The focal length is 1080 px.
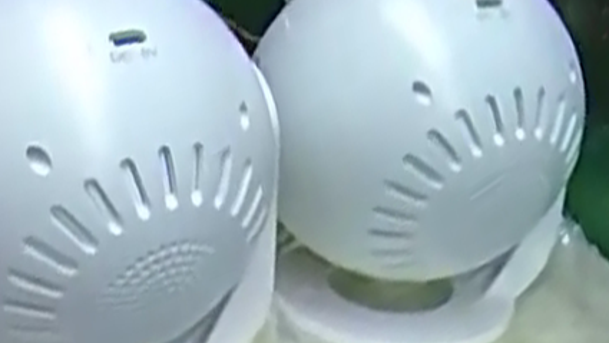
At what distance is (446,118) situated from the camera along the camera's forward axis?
31.2 cm

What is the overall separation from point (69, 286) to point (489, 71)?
0.139 metres

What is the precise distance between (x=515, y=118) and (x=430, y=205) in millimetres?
34

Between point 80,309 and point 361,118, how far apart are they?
10.5 cm

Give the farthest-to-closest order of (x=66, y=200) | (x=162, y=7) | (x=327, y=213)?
(x=327, y=213)
(x=162, y=7)
(x=66, y=200)

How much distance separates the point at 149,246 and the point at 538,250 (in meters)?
0.191

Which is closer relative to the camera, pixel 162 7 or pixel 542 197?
pixel 162 7

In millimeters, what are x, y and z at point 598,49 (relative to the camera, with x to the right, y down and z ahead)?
(437, -181, 1677)

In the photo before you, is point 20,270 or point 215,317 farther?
point 215,317

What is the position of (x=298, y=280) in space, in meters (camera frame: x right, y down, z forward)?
(-0.002, 0.039, 0.386)

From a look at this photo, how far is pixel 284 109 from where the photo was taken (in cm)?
33.3

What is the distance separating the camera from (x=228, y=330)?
322mm

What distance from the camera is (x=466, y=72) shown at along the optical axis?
31.4 centimetres

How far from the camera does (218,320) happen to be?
319 millimetres

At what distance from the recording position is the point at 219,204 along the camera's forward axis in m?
0.259

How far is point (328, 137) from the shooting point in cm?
32.5

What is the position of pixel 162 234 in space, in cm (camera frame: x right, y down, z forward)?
(-3.3, 1.5, 25.0)

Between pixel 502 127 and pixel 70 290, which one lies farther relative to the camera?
pixel 502 127

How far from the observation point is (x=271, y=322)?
0.339 meters

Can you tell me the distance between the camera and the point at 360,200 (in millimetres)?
325

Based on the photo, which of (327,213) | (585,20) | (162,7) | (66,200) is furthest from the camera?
(585,20)

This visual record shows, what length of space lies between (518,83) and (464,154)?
1.01 inches

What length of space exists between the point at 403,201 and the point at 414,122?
0.023 m
